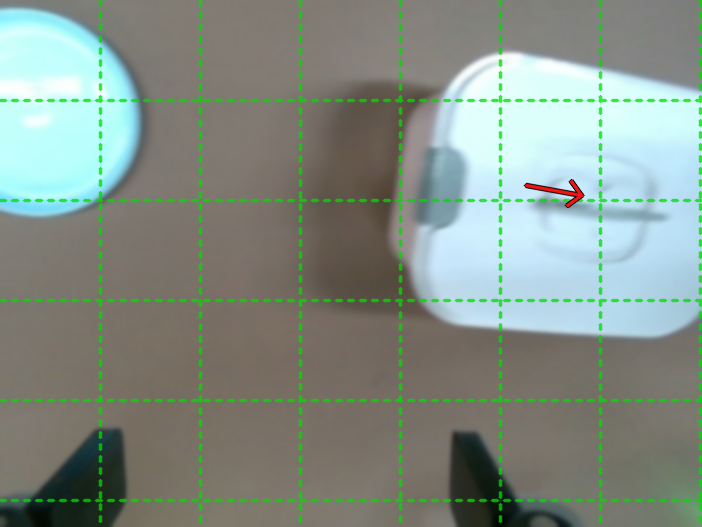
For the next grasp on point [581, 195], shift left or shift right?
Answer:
Right
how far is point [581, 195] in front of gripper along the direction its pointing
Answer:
34.1 cm
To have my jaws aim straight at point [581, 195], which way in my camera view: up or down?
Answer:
Up
